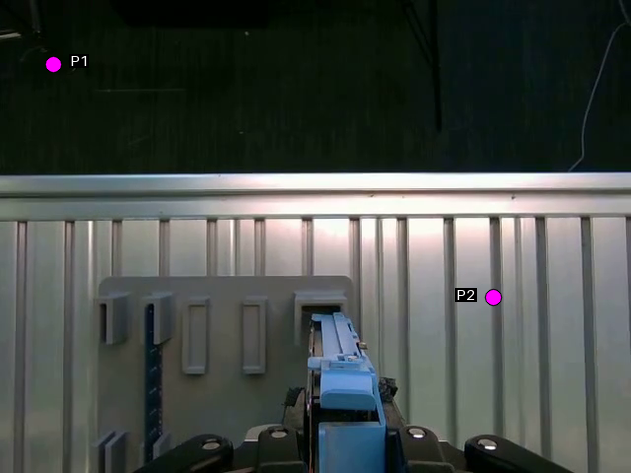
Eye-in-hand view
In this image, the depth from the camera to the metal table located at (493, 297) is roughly 12.9 in.
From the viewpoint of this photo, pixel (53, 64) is 44.3 in away.
